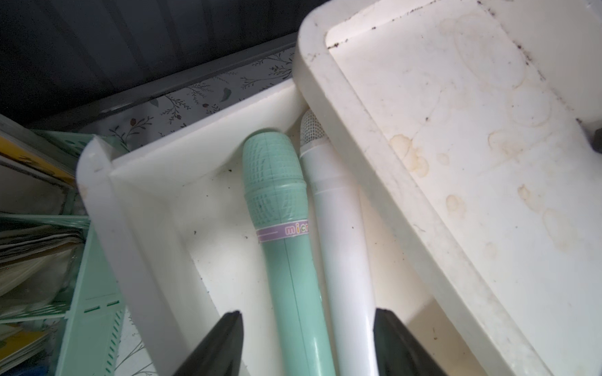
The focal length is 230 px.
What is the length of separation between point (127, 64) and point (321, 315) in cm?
41.8

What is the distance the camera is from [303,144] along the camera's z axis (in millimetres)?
158

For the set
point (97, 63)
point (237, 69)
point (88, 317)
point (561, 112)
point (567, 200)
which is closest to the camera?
point (567, 200)

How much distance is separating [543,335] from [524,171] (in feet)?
0.28

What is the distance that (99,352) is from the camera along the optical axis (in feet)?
0.77

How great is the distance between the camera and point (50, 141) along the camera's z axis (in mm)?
243

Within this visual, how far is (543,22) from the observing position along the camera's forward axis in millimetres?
157

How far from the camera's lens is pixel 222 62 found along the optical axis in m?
0.41

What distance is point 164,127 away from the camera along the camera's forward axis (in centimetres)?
34.9

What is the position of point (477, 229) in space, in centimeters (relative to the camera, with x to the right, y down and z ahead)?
(9.8, 2.2, 12.4)

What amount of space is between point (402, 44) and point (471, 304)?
147 mm

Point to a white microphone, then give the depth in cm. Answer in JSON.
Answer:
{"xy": [335, 219], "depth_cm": 14.9}

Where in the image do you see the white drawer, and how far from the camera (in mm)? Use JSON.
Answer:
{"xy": [99, 187], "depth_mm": 117}

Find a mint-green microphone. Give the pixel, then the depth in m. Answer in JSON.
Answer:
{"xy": [283, 207], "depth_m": 0.142}

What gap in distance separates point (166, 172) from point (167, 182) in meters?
0.01

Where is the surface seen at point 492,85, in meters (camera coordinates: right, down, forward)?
(0.131, -0.066, 0.155)

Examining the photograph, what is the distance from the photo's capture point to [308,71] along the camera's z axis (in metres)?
0.12

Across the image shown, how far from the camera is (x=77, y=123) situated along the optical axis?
33.6cm

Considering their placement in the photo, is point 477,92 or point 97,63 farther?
point 97,63

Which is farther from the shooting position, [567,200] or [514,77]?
[514,77]
